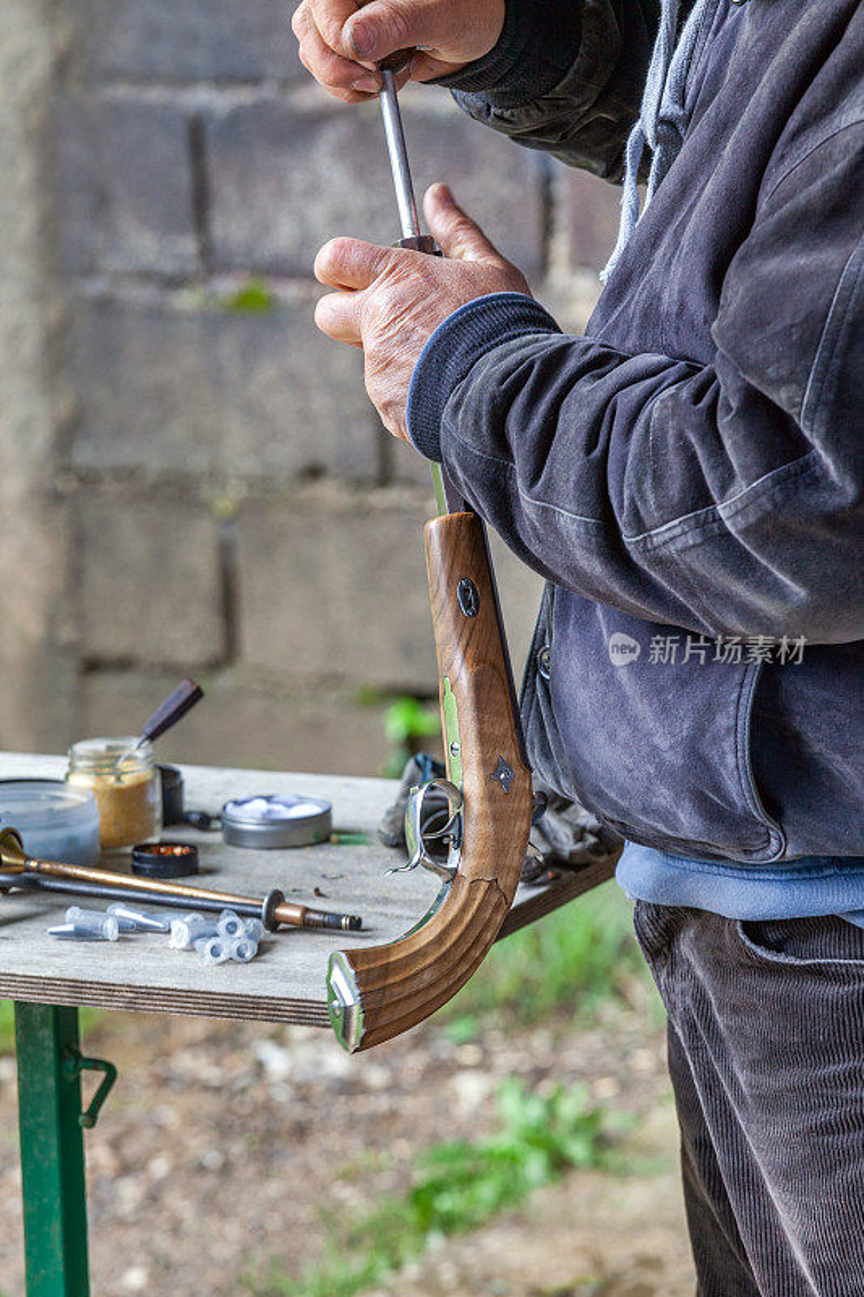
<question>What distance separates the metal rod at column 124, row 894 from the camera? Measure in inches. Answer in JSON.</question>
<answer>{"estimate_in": 50.1}</answer>
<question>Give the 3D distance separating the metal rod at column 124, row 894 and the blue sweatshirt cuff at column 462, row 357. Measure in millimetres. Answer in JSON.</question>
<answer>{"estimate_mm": 362}</answer>
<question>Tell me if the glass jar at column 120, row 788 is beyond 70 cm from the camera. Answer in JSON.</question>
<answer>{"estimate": true}</answer>
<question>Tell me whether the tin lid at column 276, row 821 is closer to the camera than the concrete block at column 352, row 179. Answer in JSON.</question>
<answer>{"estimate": true}</answer>
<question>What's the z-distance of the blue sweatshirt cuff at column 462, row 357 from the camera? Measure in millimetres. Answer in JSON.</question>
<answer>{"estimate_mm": 1132}</answer>
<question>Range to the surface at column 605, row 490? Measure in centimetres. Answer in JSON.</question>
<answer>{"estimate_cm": 106.6}</answer>
